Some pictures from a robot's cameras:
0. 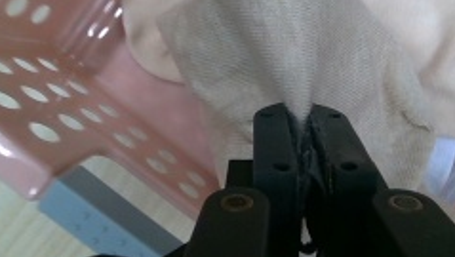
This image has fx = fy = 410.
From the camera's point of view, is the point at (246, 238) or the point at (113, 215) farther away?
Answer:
The point at (113, 215)
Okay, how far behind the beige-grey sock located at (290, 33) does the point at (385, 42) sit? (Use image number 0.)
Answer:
Approx. 32 mm
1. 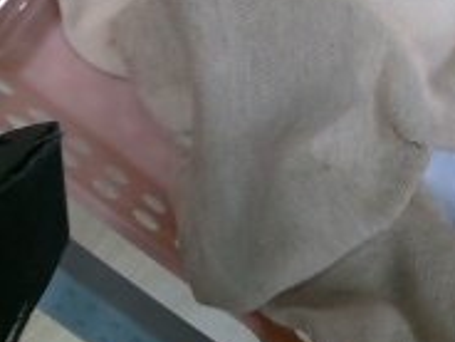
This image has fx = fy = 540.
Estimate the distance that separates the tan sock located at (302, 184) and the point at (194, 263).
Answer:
Approx. 36 mm
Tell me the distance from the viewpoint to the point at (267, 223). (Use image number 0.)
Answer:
Approx. 68 mm
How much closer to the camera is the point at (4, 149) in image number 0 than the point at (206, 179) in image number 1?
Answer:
28 mm
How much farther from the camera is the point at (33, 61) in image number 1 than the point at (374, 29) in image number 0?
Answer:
48 mm
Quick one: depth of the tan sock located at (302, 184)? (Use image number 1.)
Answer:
Approx. 149 mm
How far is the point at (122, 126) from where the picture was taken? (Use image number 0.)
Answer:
Approx. 169 mm
